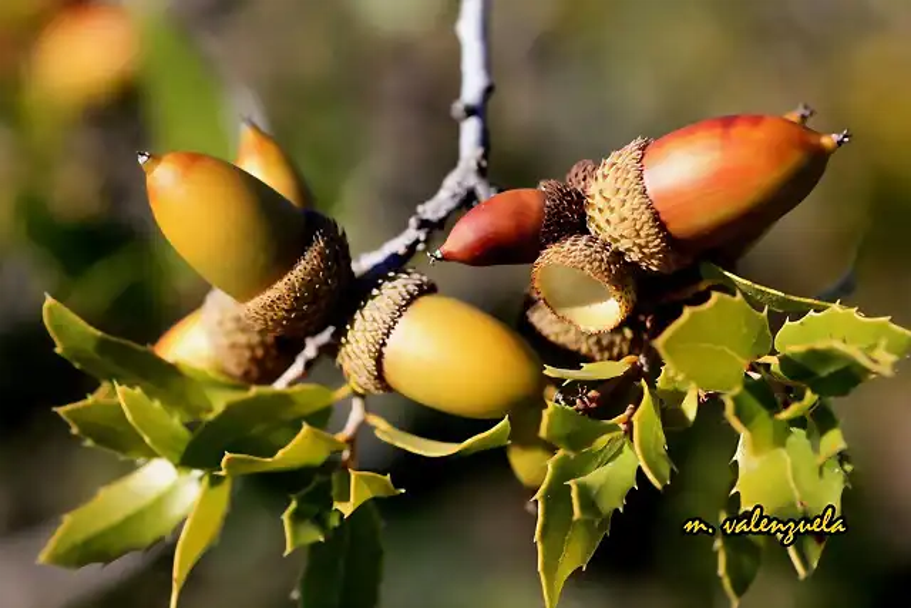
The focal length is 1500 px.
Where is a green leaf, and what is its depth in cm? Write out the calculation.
Pixel: (123, 362)
Edge pixels: (43, 313), (209, 409)
Size in pixels = √((209 − 43)² + (409 − 313)²) = 192 px
Actual size ≈ 2.4 cm
Depth = focal length × actual size / size in pixels = 1500 × 2.4 / 192 = 18.8 cm
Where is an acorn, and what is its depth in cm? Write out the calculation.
Pixel: (705, 188)
Edge pixels: (588, 225), (847, 140)
Size in pixels = √((847 − 588)² + (225 − 140)²) = 273 px
Actual size ≈ 3.2 cm
Depth = focal length × actual size / size in pixels = 1500 × 3.2 / 273 = 17.6 cm
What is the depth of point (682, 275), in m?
0.188
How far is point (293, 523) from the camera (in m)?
0.187
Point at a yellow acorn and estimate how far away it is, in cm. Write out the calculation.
Pixel: (251, 241)
Edge pixels: (140, 155), (336, 309)
Size in pixels = √((336 − 140)² + (309 − 155)²) = 249 px
Actual size ≈ 3.0 cm
Depth = focal length × actual size / size in pixels = 1500 × 3.0 / 249 = 18.1 cm
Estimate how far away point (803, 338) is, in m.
0.166
